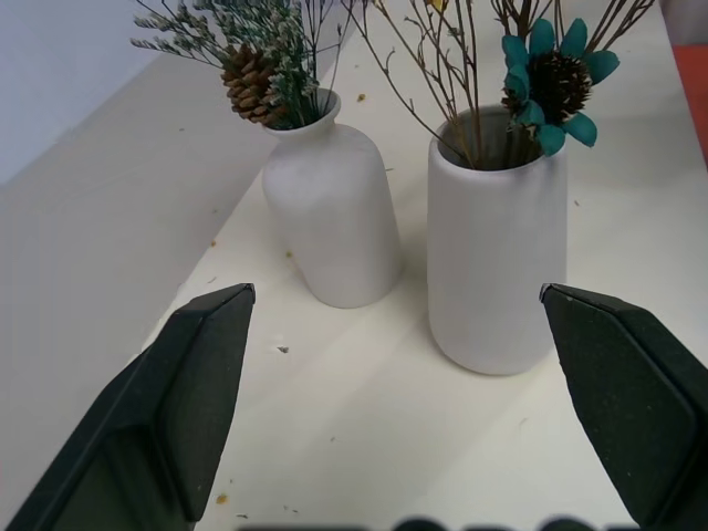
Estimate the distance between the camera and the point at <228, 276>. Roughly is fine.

approx. 34 cm

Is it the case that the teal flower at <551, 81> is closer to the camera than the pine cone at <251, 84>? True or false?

true

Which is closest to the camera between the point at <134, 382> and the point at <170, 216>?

the point at <134, 382>

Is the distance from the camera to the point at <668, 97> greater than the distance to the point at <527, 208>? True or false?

true

